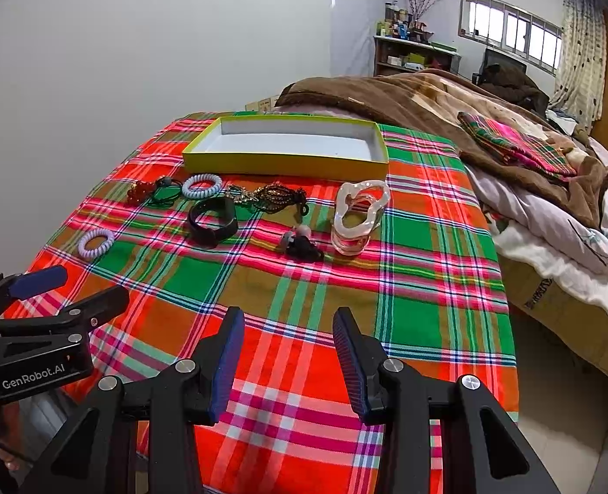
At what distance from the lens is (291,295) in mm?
217

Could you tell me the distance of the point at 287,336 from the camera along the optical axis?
0.629 ft

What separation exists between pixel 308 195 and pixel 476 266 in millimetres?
206

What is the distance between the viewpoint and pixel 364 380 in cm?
7.4

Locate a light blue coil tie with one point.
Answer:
(202, 185)

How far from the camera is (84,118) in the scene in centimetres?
60.9

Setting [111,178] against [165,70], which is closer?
[111,178]

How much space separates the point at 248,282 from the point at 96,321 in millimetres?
133

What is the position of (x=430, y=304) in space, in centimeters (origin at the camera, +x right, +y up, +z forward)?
(11.0, -4.9, 20.9)

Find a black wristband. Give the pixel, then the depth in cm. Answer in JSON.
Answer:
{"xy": [213, 218], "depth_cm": 28.7}

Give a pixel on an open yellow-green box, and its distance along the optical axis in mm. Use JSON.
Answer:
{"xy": [284, 162], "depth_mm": 322}

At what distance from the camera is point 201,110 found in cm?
102.1

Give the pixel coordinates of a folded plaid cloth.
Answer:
(515, 143)

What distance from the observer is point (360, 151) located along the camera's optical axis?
39.2cm

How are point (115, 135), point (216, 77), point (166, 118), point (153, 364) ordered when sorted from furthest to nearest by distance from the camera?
point (216, 77), point (166, 118), point (115, 135), point (153, 364)

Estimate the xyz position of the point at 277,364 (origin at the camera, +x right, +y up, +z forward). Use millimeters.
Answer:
(-18, -83, 176)

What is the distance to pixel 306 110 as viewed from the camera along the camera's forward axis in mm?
586

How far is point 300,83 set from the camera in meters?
0.63

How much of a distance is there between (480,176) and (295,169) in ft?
1.37

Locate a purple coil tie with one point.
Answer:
(96, 243)

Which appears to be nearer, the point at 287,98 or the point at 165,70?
the point at 287,98

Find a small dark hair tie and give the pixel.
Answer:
(300, 244)

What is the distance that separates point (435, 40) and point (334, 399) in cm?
281.9
